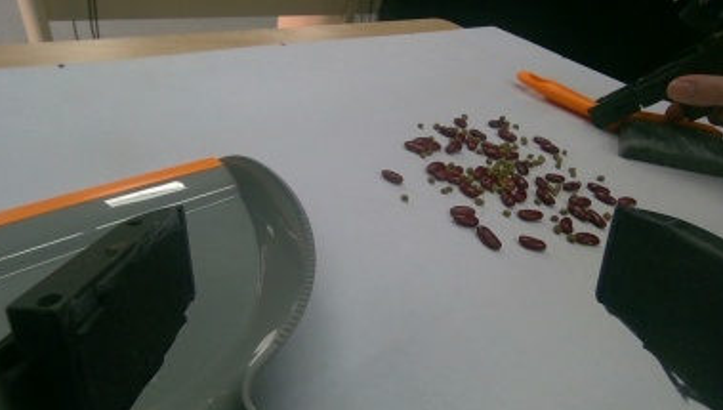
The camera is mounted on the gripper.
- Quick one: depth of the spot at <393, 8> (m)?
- The distance between the lens and the spot at <393, 8> is 1.538 metres.
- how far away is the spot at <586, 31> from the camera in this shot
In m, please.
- Looking through the camera, the spot at <586, 31> is about 0.928 metres away.
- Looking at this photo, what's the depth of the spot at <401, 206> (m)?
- From the lens, the spot at <401, 206> is about 0.254 metres away.
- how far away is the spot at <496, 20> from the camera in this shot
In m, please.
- The depth of the spot at <496, 20> is 1.141 metres.
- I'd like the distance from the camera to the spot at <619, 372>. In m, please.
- The z-distance from the camera to the spot at <619, 372> is 0.188 metres.
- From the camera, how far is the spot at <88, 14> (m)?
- The spot at <88, 14> lies at roughly 1.241 metres from the camera.
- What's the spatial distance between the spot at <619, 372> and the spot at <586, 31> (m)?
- The estimated distance from the spot at <586, 31> to the spot at <619, 372> is 0.950 metres.
